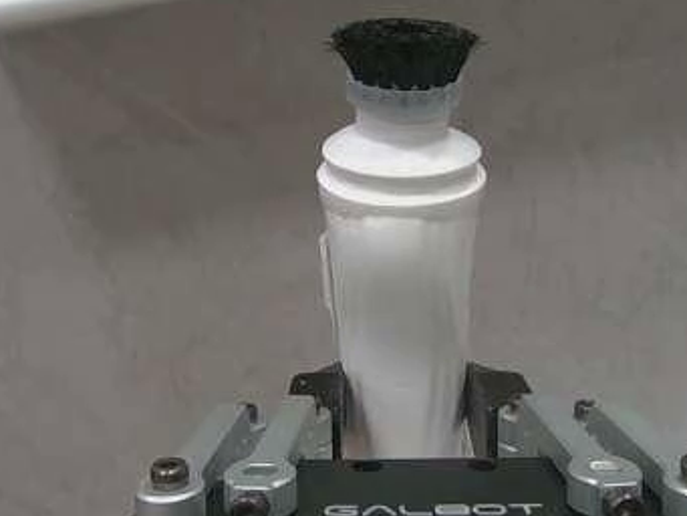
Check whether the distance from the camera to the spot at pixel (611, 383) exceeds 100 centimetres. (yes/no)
no
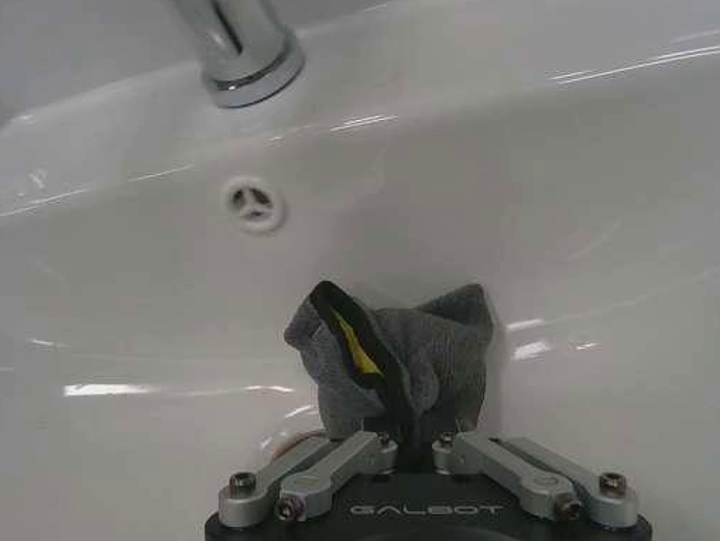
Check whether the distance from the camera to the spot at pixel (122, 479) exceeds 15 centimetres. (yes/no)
yes
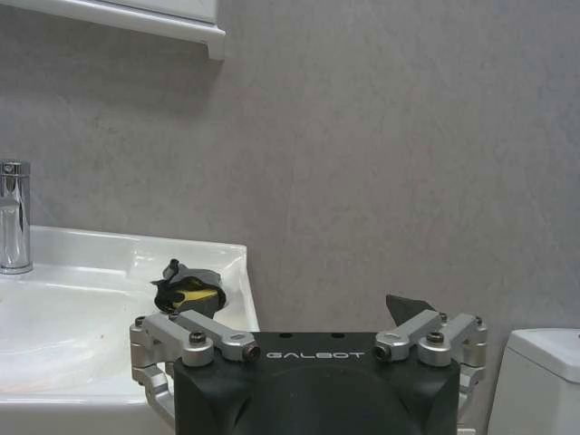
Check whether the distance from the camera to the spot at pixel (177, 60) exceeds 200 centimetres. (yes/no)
no
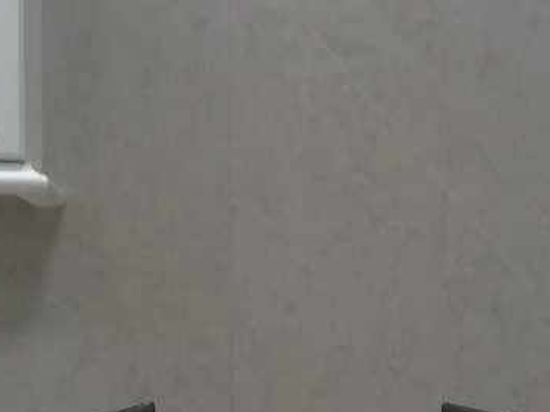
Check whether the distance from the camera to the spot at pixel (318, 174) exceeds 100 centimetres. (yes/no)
no
